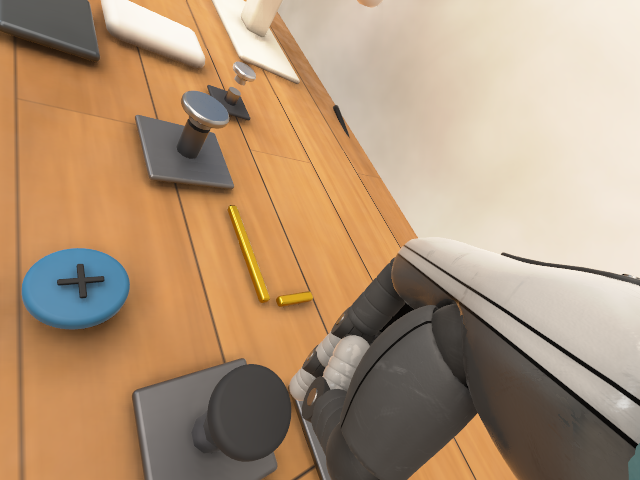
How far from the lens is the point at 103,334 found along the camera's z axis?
0.240 m

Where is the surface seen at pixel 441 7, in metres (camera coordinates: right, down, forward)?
(0.320, -0.612, 0.834)

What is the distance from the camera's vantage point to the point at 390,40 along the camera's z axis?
947 mm

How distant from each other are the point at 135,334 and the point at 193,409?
7.6cm

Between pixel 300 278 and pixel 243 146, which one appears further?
pixel 243 146

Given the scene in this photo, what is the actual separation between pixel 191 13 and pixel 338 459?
2.639ft

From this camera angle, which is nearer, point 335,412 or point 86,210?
point 335,412

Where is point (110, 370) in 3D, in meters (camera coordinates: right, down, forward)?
(-0.152, 0.095, 0.230)

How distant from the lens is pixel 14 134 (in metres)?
0.288

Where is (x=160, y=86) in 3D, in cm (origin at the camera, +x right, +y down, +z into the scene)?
(-22.7, -21.8, 45.0)

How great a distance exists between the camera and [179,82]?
48.3 centimetres

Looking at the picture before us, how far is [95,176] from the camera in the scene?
1.021ft

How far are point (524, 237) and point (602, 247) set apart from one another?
0.131m

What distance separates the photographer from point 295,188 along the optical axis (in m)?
0.503

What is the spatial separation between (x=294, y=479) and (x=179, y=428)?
0.108 meters

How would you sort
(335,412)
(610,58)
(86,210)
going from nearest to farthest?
(335,412) < (86,210) < (610,58)

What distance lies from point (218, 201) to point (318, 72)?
97.5cm

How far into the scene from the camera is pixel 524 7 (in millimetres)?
699

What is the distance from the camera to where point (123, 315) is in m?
0.256

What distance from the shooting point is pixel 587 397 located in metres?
0.047

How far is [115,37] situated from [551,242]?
857 mm

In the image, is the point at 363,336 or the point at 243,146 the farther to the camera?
the point at 243,146

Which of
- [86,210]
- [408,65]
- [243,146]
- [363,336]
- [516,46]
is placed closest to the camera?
[363,336]
